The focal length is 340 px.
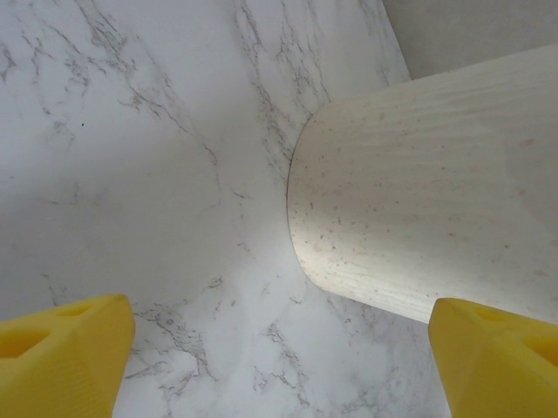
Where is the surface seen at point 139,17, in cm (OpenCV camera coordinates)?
(-8.5, -11.7, 20.7)

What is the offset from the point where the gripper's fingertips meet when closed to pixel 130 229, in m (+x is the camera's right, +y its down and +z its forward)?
(-0.092, -0.016, 0.114)

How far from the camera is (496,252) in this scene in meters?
0.205

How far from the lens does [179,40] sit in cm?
22.8

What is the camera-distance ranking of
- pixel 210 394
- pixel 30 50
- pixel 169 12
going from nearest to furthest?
pixel 30 50 < pixel 169 12 < pixel 210 394

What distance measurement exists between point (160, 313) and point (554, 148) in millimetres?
253

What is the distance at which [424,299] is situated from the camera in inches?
10.14

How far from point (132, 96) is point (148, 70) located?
0.021 meters

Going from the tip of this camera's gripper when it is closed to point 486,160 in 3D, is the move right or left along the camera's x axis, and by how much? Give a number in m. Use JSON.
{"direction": "right", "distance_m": 0.127}

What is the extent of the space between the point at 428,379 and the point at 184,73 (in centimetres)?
74.6

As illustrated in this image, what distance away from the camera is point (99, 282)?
0.197m

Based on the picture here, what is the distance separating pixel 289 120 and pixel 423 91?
0.382 ft

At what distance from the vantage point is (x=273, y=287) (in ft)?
1.028

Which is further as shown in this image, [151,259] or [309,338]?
[309,338]

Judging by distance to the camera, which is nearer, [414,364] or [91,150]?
[91,150]

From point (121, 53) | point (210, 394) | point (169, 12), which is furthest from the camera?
point (210, 394)

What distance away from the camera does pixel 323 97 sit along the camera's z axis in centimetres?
36.1

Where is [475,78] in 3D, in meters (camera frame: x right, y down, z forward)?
(0.141, -0.092, 0.241)

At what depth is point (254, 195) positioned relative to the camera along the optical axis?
0.948 ft

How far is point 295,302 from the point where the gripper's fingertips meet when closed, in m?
0.254

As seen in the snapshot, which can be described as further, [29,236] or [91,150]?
[91,150]

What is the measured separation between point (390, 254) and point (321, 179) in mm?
85

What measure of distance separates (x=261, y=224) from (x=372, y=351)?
12.04 inches

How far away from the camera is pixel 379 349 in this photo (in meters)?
0.502

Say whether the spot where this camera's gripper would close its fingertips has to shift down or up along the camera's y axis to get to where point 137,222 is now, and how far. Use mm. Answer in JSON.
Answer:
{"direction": "up", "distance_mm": 20}

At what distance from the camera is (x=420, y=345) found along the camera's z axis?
648 mm

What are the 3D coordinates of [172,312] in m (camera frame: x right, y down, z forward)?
(-0.073, 0.072, 0.234)
